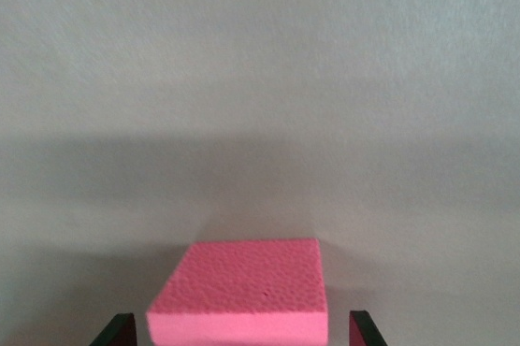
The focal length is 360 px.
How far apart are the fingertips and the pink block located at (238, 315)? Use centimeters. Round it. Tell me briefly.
Straight-line range from the fingertips to the pink block located at (238, 315): 5 cm.

